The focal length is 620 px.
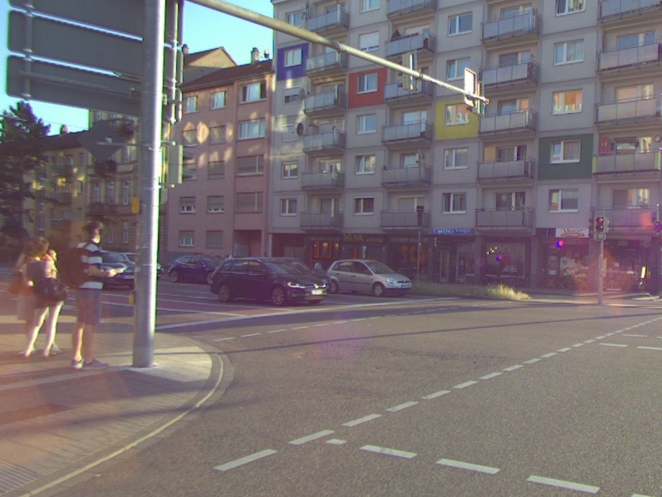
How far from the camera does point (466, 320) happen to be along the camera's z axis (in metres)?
15.0

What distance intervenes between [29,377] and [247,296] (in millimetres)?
13012

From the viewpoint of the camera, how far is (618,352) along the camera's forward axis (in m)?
9.61

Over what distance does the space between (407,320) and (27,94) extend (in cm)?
940

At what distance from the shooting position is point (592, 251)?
3358 cm

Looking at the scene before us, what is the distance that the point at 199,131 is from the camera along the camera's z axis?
186ft

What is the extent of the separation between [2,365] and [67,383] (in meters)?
1.78

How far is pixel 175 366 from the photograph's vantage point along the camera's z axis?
913 centimetres

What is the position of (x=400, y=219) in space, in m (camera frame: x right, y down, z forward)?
(4.69, -1.86, 41.18)

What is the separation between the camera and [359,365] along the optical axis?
29.8ft

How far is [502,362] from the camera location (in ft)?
29.3

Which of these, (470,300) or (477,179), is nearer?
(470,300)

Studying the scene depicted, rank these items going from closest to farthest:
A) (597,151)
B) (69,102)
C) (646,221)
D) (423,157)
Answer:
(69,102)
(646,221)
(597,151)
(423,157)

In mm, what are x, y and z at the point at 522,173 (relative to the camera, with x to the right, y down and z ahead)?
(11914, -4532, 37513)

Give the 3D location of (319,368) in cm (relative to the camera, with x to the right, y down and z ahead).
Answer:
(-14, 164, 894)

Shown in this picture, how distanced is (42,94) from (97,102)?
0.65m

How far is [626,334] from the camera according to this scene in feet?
39.2

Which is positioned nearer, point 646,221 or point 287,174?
point 646,221

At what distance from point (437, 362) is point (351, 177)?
1441 inches

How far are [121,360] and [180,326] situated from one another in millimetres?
5336

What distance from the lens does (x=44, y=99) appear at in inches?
351

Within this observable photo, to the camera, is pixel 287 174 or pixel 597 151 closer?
pixel 597 151

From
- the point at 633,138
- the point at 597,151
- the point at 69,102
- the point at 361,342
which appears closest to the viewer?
the point at 69,102
